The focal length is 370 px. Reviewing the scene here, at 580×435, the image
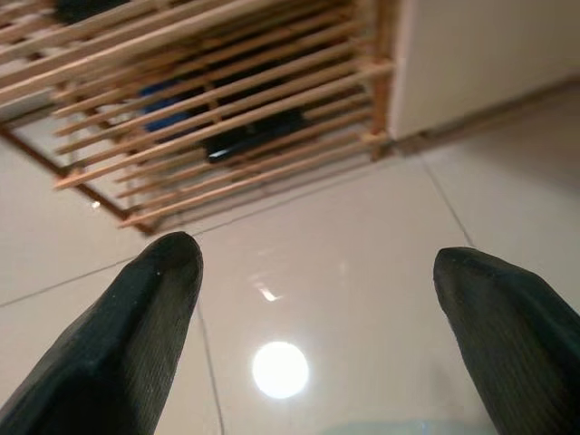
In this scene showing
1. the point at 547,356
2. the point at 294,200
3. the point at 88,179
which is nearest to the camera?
the point at 547,356

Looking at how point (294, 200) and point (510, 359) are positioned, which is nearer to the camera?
point (510, 359)

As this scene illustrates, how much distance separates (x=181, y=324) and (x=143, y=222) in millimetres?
829

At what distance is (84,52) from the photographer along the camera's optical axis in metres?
0.464

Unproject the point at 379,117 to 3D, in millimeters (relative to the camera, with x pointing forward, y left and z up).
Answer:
(768, -179, 208)

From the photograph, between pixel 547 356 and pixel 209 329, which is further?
pixel 209 329

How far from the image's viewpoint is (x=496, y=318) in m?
0.074

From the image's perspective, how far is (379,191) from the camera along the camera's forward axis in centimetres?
80.5

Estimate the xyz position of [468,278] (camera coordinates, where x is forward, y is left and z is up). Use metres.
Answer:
(0.085, -0.040, -0.014)

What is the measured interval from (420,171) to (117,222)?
2.296ft

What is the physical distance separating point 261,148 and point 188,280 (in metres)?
0.773

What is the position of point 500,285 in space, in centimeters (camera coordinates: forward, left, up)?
(7.3, -4.1, -1.3)

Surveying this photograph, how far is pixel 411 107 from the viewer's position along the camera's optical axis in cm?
72.6

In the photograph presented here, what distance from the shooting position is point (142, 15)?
458 millimetres

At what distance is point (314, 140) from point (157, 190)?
0.386 m

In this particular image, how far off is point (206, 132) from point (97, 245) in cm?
40.6

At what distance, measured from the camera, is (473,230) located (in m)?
0.761

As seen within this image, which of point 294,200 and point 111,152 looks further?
point 294,200

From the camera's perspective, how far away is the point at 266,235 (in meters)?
0.802

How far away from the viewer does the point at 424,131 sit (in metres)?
0.850

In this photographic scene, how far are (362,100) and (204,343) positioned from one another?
0.608 metres

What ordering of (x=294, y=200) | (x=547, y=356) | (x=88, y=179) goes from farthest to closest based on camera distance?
1. (x=294, y=200)
2. (x=88, y=179)
3. (x=547, y=356)

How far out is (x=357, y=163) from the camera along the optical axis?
836 mm
